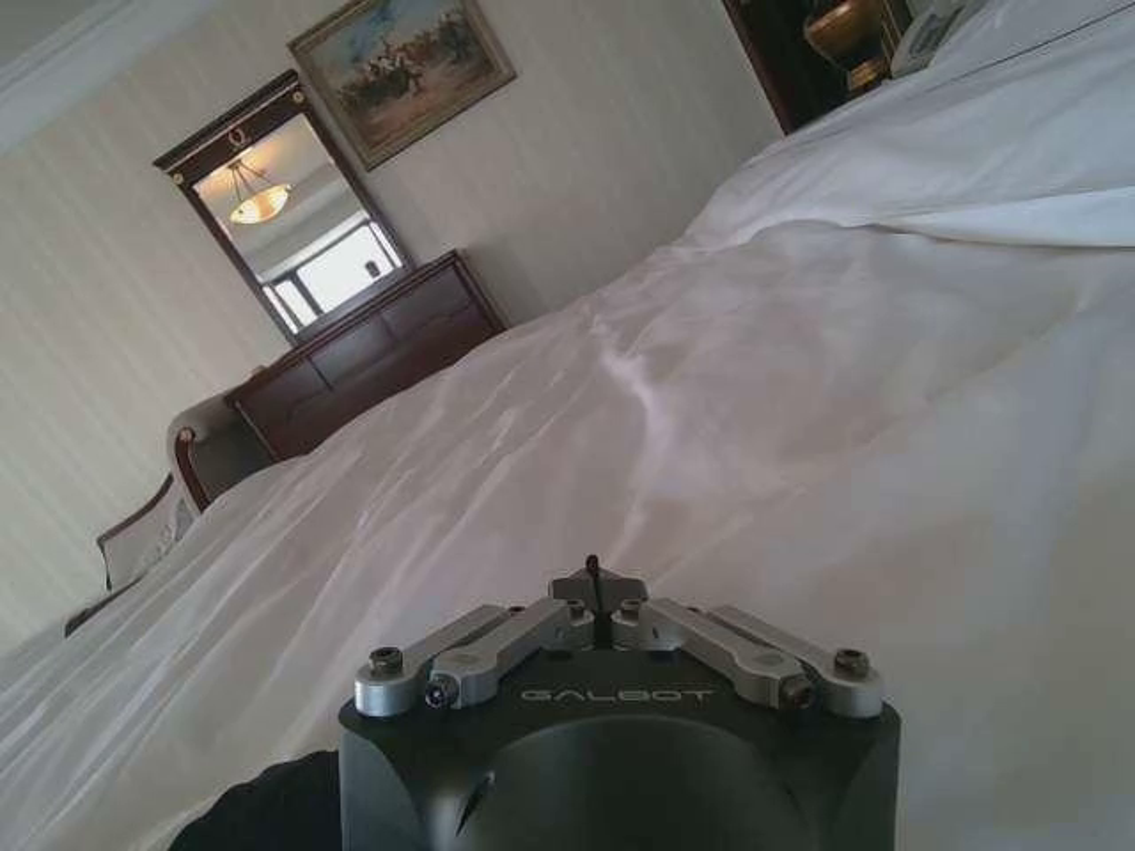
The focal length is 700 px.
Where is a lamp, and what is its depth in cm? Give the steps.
Position in the image: (266, 202)
Edge pixels: (238, 222), (263, 173)
Size in the image = √((263 - 238)² + (222 - 173)²) = 55 px
Actual size ≈ 24.7 cm
Distance = focal length · actual size / size in the image = 700 · 24.7 / 55 = 314.4 cm
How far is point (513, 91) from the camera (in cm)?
309.0
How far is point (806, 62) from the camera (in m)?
2.95
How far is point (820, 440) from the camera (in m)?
0.31
